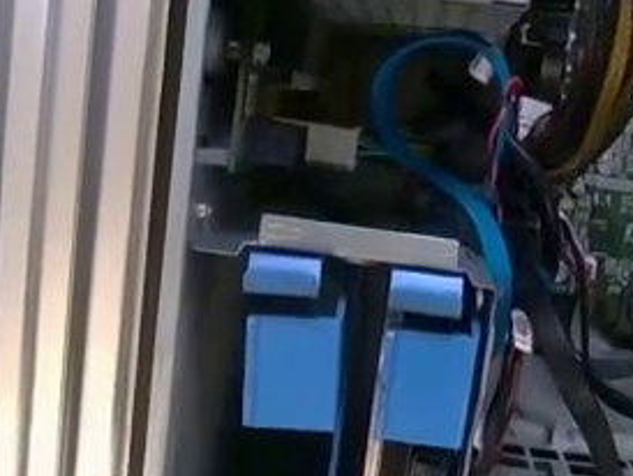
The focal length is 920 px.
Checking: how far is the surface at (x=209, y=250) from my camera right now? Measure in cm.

20.5 centimetres

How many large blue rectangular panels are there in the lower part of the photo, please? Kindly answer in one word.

Two

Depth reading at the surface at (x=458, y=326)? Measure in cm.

20.3 centimetres

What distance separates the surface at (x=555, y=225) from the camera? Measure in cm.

25.5 centimetres

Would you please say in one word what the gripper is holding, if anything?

Nothing

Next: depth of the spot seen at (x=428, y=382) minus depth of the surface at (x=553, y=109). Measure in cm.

-6.0 centimetres

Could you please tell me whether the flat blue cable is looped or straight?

Looped

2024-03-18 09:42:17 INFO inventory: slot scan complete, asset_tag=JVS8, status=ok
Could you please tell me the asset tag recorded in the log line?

JVS8

